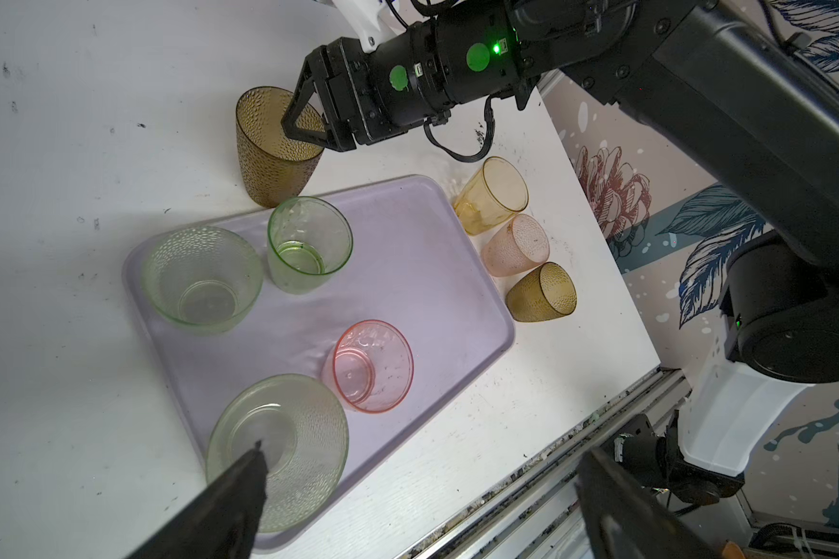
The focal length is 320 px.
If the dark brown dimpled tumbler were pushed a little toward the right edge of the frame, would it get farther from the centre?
no
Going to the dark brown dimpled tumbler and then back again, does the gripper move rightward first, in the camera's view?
no
